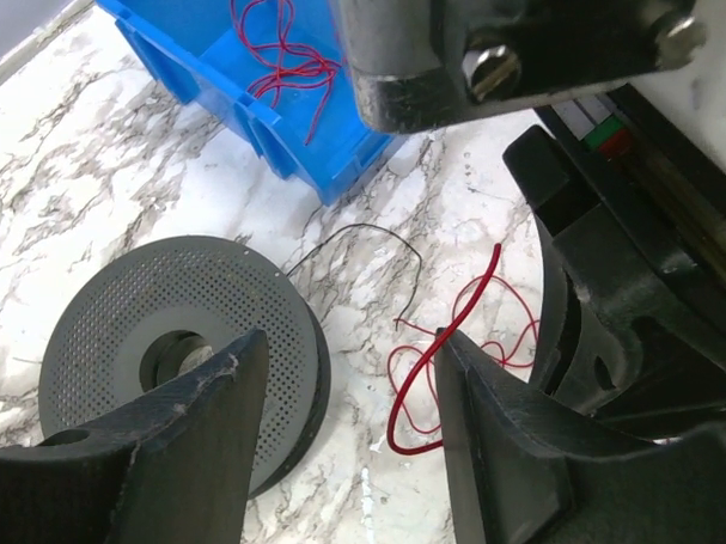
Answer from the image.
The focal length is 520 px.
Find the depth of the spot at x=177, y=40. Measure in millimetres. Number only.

490

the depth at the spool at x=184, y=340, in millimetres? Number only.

397

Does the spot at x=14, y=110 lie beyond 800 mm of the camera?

no

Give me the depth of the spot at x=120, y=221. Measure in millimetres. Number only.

481

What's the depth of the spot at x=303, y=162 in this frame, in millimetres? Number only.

391

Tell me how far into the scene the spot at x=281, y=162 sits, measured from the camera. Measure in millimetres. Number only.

445

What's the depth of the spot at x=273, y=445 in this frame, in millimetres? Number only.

111

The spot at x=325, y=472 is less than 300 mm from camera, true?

no

